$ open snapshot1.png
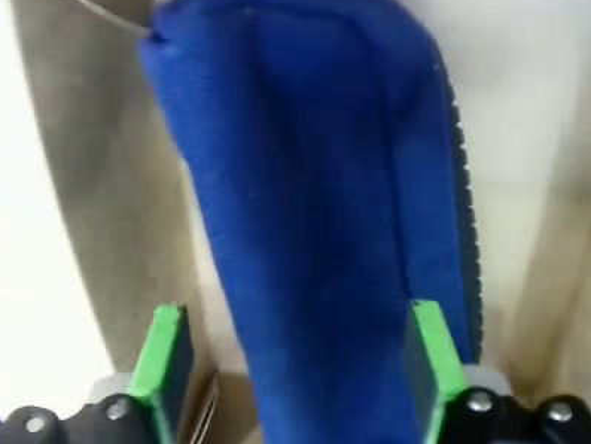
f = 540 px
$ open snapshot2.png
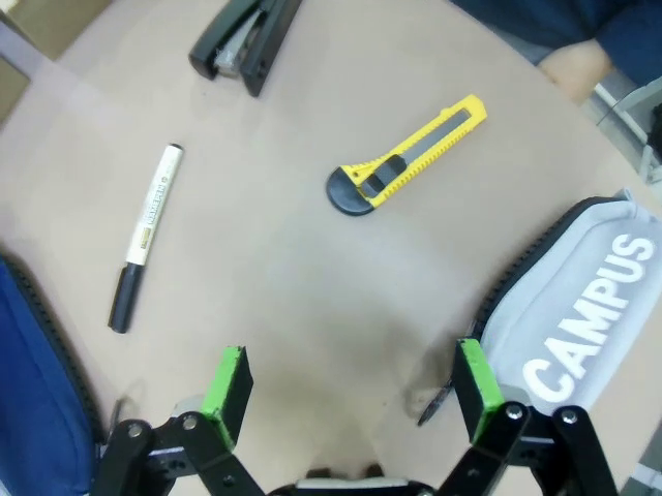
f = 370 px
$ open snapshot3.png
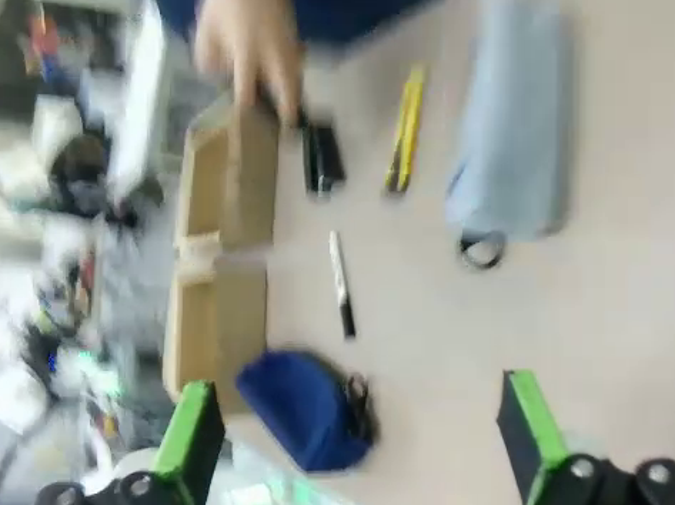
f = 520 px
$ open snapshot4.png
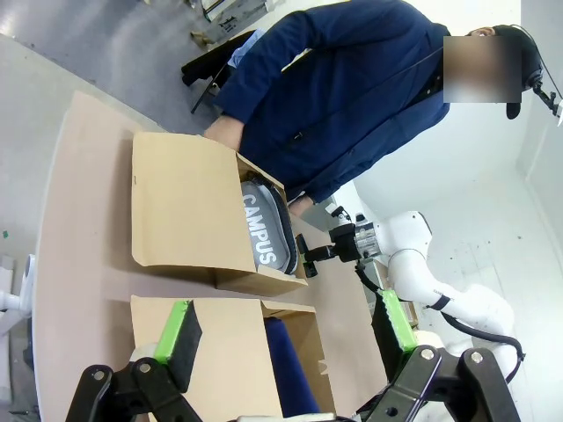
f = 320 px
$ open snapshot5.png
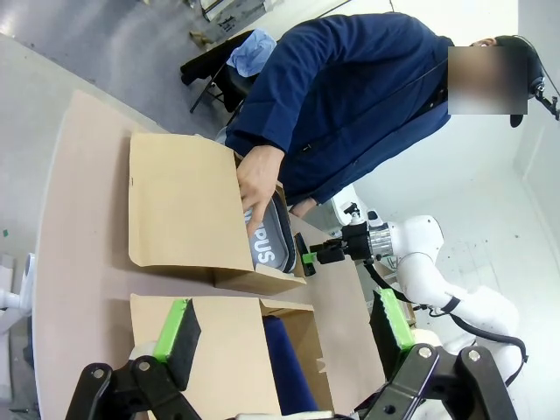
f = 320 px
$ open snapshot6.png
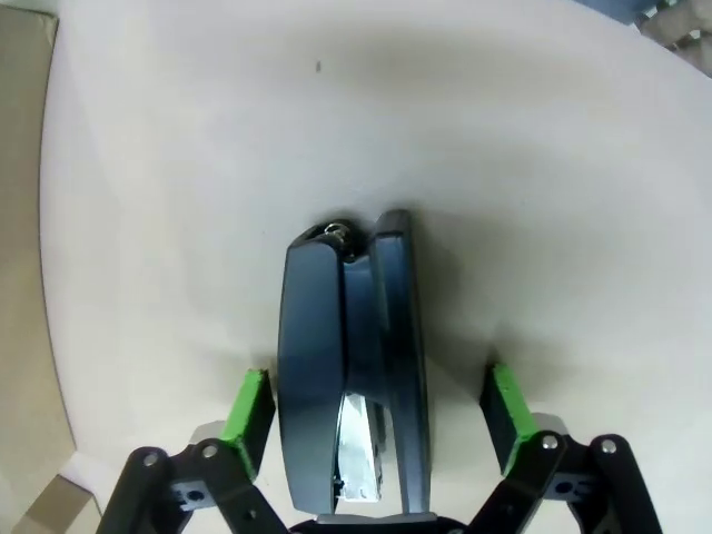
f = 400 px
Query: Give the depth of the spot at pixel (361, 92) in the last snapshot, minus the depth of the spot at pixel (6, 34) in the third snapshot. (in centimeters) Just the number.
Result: -411.3
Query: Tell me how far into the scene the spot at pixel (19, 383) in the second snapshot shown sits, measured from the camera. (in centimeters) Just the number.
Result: 18.8
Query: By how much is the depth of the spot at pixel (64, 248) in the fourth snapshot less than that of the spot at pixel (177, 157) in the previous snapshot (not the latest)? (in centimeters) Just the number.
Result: 16.4
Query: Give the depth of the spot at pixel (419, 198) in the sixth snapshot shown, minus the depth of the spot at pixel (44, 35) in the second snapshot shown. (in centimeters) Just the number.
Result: -8.4
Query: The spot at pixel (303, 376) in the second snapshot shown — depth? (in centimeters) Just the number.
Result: 24.2
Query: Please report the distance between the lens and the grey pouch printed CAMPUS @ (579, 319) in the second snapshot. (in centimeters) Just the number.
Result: 21.7
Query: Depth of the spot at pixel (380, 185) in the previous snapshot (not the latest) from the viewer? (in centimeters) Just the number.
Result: 337.6
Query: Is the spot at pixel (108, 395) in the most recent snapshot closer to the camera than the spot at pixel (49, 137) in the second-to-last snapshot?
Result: yes
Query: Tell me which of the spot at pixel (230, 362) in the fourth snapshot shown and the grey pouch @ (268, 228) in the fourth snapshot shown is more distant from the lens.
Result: grey pouch @ (268, 228) in the fourth snapshot shown
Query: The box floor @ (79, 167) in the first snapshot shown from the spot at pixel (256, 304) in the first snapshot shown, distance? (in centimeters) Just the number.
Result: 6.9
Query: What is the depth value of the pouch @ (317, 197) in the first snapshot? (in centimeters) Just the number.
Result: 15.0
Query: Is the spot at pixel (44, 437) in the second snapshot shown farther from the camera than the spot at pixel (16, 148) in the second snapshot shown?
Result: no
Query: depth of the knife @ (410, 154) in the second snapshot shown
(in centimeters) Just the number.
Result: 26.1
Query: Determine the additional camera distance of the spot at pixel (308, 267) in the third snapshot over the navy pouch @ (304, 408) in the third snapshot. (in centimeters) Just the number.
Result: 10.8
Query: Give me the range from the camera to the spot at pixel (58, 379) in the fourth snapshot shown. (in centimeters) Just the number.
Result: 23.6
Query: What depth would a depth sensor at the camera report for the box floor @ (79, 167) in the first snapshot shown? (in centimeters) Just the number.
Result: 15.5
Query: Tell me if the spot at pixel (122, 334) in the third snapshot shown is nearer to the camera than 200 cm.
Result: no
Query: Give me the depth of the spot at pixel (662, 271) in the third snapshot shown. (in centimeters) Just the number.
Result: 31.4
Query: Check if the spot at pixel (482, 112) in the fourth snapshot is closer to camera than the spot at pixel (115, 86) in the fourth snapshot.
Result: no
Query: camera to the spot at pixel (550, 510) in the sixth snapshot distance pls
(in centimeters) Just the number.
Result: 16.8
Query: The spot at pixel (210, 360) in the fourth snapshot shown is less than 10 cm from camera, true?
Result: no
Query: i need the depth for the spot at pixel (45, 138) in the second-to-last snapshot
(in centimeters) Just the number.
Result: 102.5
